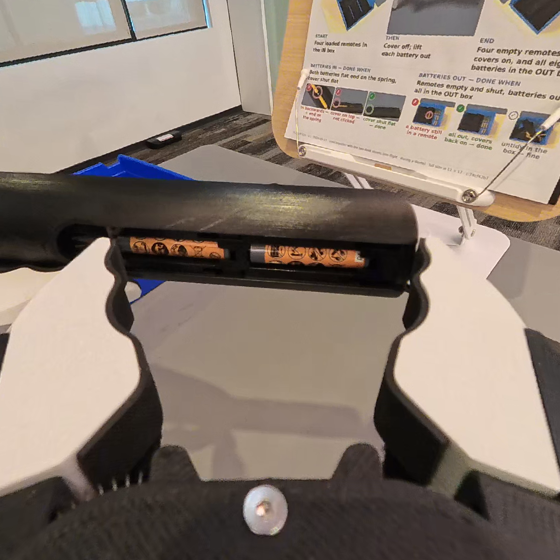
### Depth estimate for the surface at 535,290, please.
423 mm

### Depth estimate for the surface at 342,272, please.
137 mm

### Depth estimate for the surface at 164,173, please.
507 mm

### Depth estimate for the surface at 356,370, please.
364 mm

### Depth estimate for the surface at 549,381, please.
76 mm

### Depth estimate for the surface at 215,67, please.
3183 mm

